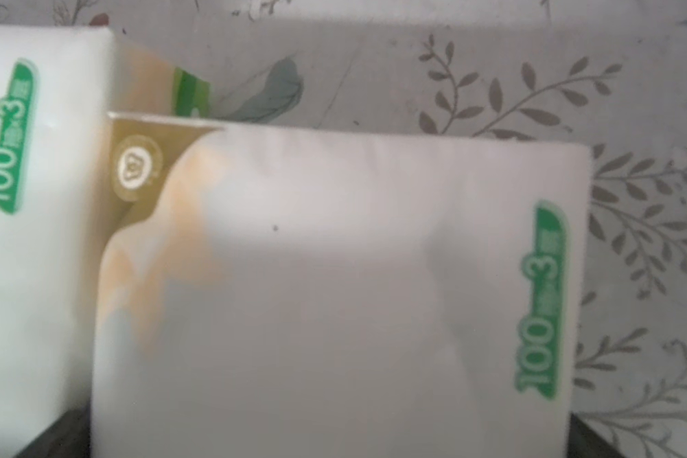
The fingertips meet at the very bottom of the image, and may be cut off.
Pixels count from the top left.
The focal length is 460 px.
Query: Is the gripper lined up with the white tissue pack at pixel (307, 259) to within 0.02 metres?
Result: No.
